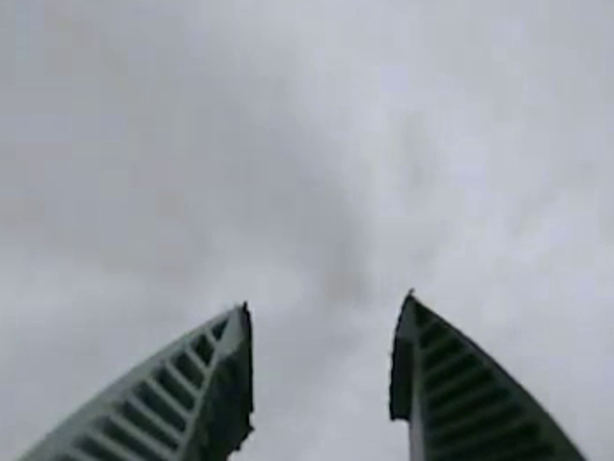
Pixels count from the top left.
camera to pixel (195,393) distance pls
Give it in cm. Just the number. 10.4
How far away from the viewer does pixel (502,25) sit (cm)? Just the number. 12.8
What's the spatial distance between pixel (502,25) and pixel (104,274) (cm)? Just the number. 7.8
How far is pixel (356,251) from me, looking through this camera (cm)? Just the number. 13.6
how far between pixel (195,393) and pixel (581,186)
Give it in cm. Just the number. 7.4
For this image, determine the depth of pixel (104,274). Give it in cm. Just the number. 13.5
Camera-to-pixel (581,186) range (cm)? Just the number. 13.5
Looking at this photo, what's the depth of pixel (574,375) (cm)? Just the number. 14.3
